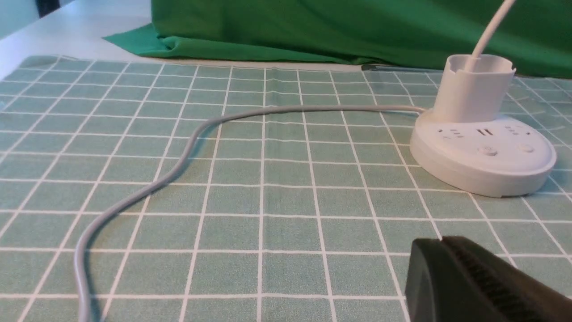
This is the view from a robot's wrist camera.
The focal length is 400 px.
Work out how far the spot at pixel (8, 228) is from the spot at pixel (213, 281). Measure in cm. That's roughly 16.5 centimetres.
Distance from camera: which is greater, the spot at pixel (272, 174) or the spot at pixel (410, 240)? The spot at pixel (272, 174) is further away.
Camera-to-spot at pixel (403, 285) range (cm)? The depth is 28.1 centimetres.
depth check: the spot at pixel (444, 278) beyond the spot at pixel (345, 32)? No.
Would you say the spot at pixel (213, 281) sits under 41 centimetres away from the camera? Yes.
